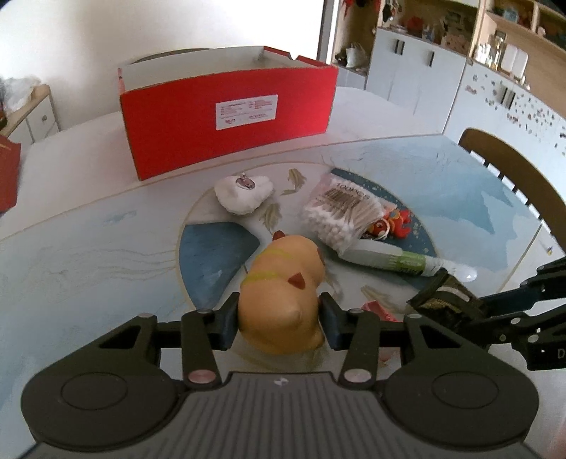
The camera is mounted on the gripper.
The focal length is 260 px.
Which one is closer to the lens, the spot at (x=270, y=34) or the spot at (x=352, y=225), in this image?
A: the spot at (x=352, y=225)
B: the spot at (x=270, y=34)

A

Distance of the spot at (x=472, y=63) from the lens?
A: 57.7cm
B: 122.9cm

B

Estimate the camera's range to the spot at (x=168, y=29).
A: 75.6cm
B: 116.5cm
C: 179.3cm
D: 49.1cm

A

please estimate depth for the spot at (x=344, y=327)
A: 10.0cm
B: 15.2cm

A

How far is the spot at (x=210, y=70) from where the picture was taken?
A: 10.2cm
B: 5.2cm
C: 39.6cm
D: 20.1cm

C

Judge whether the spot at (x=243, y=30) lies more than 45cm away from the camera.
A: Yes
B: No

A

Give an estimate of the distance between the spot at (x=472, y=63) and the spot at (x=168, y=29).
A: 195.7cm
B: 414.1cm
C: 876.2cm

A

